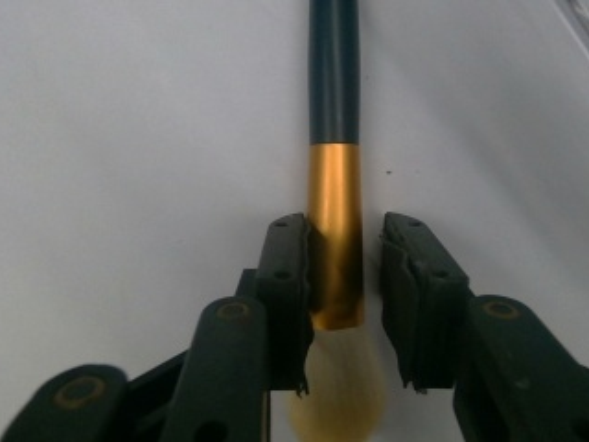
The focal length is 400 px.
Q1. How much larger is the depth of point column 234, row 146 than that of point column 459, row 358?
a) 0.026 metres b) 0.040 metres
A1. b)

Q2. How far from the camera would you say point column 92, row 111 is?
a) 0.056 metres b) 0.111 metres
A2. b)

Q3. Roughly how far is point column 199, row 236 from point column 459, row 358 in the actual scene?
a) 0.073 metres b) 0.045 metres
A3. a)

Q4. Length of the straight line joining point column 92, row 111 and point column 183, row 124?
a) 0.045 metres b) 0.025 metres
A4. b)

